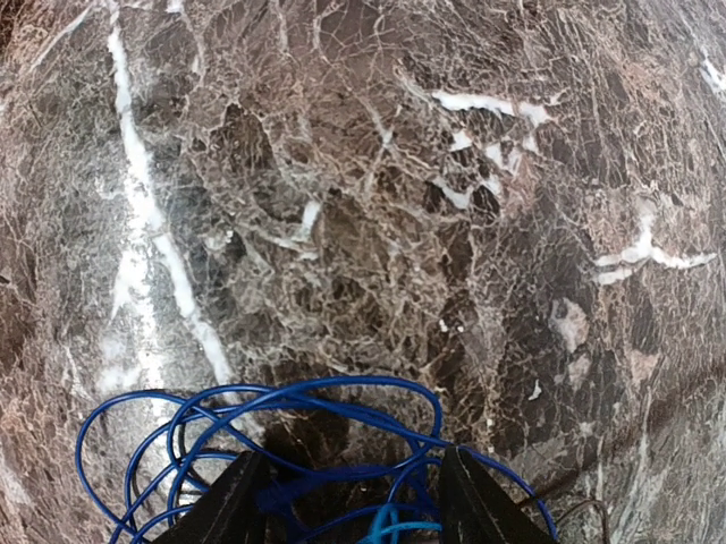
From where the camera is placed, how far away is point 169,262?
0.099 m

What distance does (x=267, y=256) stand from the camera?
100 mm

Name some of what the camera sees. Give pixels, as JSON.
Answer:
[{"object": "thin black wire", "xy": [605, 518]}]

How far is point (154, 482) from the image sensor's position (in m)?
0.093

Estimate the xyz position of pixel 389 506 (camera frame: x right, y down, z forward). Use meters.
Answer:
(0.010, 0.064, 0.094)

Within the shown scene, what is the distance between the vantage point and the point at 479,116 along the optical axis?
0.106 meters

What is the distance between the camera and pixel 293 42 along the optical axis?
0.344 feet

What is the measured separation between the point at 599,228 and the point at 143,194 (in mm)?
139

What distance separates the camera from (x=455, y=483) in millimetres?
81

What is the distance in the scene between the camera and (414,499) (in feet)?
0.318

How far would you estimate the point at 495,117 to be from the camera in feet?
0.348

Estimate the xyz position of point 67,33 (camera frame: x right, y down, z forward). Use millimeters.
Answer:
(-110, -92, 102)

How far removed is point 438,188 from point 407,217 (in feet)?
0.040

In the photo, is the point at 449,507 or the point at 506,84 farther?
the point at 506,84

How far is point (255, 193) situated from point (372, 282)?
0.129 feet

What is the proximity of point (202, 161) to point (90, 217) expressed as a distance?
0.130 ft
